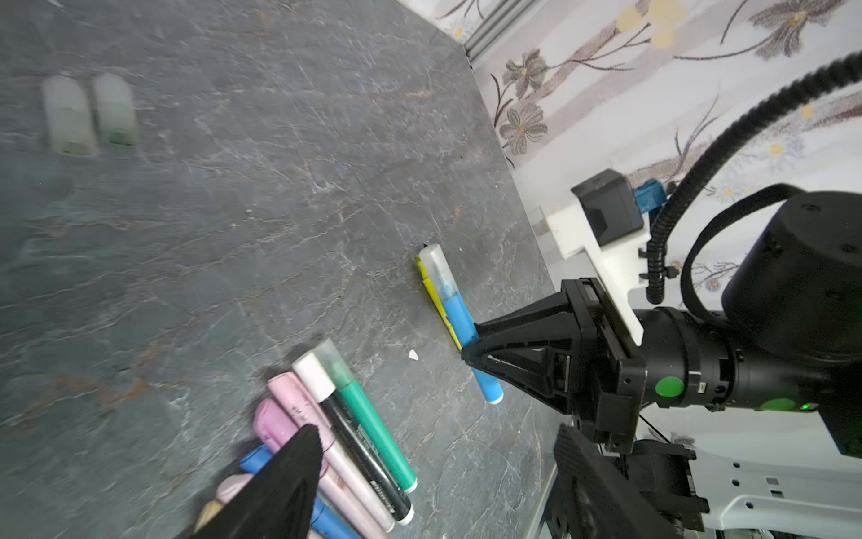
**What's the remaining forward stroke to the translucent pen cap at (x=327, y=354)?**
Moving straight along its axis, the tool tip reaches the level of the translucent pen cap at (x=327, y=354) after 11.2cm.

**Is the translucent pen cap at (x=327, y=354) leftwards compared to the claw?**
Yes.

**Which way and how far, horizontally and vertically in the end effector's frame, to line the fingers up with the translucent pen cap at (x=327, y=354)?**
Aligning the claw with the translucent pen cap at (x=327, y=354) in the gripper's frame takes 8.2cm to the left and 6.7cm down.

